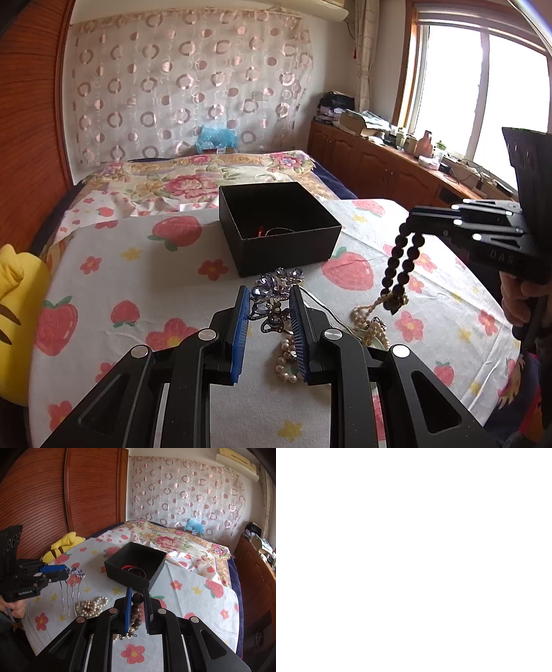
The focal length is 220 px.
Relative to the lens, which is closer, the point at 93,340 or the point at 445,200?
the point at 93,340

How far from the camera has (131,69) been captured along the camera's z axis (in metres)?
1.246

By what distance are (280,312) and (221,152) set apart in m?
1.859

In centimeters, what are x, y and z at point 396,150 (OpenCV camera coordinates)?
(92.8, -57.2, 147.9)

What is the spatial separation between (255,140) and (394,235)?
1.948 metres

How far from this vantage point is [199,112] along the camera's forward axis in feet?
5.776

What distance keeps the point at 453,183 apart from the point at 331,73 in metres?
1.671

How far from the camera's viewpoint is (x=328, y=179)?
128.7cm

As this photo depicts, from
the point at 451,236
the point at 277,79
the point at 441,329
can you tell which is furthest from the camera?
the point at 277,79

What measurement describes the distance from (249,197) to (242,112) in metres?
1.892

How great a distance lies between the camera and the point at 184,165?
48.02 inches

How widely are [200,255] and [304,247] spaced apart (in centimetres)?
13.0

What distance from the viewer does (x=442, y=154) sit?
1.270 meters

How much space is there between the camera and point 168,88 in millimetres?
1502

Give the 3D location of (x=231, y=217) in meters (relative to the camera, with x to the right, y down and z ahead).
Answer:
(-0.051, -0.007, 0.255)

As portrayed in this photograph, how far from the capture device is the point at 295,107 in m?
2.016

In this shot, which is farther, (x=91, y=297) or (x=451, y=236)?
(x=91, y=297)

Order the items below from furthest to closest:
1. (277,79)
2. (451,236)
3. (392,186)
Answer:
(277,79) → (392,186) → (451,236)

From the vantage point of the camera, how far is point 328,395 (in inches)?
5.77

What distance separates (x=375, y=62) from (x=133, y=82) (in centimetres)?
224.6

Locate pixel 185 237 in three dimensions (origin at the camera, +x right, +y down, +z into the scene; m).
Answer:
(-0.127, 0.018, 0.296)

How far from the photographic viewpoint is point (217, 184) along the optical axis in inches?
42.73
